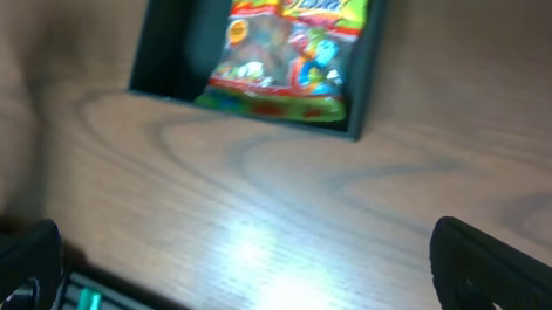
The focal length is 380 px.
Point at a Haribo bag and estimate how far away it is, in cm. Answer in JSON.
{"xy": [297, 19], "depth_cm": 35.3}
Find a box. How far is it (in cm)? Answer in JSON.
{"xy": [182, 40], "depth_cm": 40.6}
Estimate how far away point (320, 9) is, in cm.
34.6
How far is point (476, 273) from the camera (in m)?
0.076
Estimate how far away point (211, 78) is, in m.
0.374
